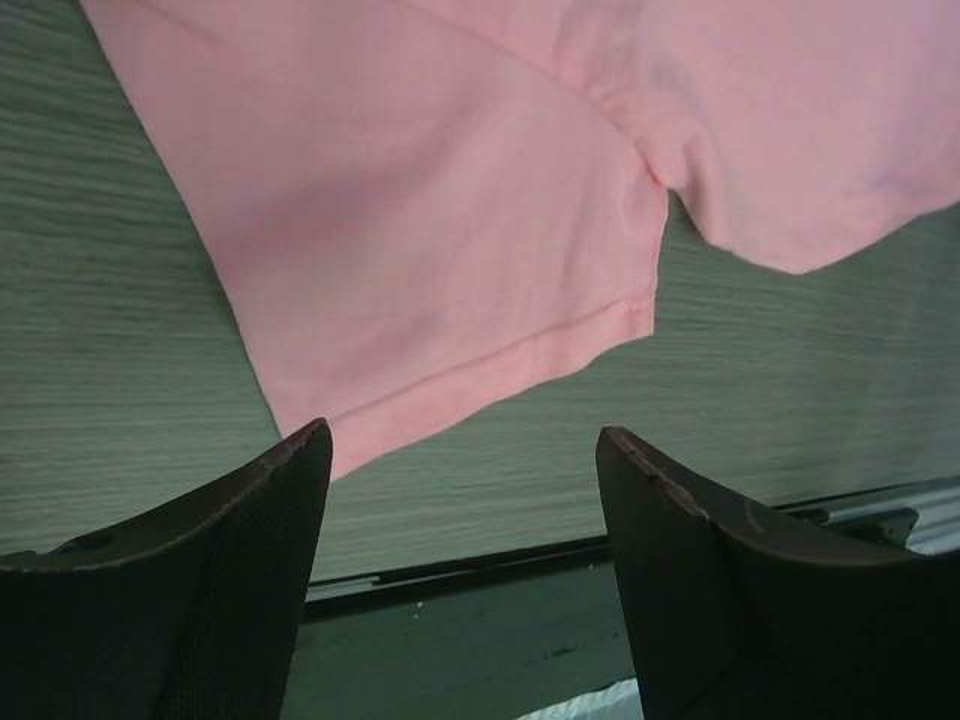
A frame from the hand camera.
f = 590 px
Input: Is the pink cloth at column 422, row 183 less than 0.05 m away from the gripper tips or not? Return JSON.
Output: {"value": false}
